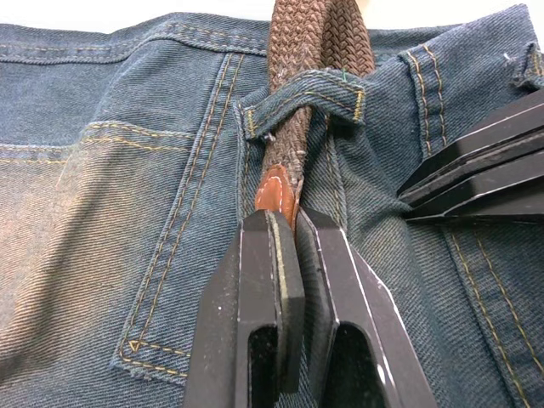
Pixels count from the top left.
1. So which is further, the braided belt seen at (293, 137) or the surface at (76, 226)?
surface at (76, 226)
